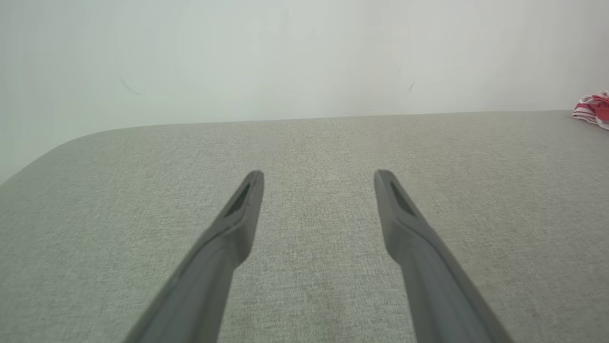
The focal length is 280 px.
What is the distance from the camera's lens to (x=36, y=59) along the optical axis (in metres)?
0.48

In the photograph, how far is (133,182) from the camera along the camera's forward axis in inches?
10.67

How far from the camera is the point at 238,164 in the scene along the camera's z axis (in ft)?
0.95

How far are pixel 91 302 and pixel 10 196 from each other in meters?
0.20

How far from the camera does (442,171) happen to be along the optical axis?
273mm

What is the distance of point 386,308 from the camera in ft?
0.54

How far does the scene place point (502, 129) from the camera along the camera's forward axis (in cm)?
36.8

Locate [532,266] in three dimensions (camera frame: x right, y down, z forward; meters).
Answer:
(0.159, 0.067, 0.182)

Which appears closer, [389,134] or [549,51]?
[389,134]

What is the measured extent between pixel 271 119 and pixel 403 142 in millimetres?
317

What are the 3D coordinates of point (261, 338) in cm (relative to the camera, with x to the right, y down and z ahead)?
(-2.4, 9.3, 15.4)

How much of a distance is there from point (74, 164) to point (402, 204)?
0.37 meters

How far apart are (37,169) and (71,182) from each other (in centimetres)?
8.1

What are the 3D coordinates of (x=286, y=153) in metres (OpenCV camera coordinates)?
(-0.020, -0.020, 0.304)

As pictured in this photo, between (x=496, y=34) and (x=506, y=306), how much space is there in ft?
1.88

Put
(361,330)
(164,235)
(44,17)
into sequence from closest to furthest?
(361,330) → (164,235) → (44,17)

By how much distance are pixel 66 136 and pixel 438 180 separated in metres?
0.67

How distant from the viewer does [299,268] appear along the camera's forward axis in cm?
18.6

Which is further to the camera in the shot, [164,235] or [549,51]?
[549,51]

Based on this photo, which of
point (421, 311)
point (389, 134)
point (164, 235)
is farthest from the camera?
point (389, 134)

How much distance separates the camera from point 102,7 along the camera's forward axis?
0.45 metres

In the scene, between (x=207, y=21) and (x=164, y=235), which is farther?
(x=207, y=21)

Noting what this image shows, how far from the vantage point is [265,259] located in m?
0.19
